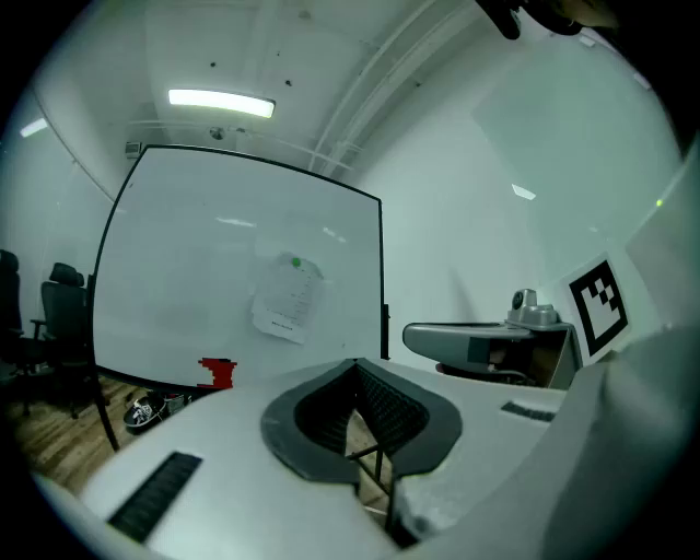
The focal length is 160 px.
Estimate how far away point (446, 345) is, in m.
0.118
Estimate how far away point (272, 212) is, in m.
0.577
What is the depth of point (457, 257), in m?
0.883
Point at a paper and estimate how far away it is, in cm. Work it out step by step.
Position in the image: (288, 294)
Opposite edges: (274, 335), (300, 257)
Size in pixels = sqrt((300 - 274)**2 + (335 - 257)**2) = 82 px
Physical size ~ 29.7 cm
Depth = focal length * physical size / size in pixels = 160 * 29.7 / 82 = 58.0 cm
